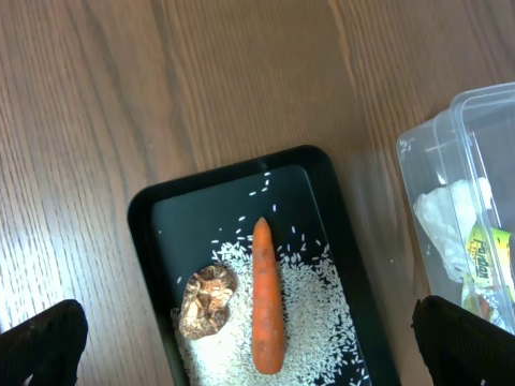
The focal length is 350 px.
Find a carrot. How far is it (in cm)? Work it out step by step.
Pixel: (268, 341)
Edge pixels: (253, 295), (280, 295)
Size in the image = 280 − 253 = 27 px
True size ≈ 2.4 cm
Depth = focal length × true size / size in the image = 350 × 2.4 / 27 = 31.1 cm
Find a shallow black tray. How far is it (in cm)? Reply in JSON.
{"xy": [195, 205], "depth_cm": 32.6}
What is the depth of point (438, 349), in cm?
8.6
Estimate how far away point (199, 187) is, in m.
0.323
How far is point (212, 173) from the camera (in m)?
0.313
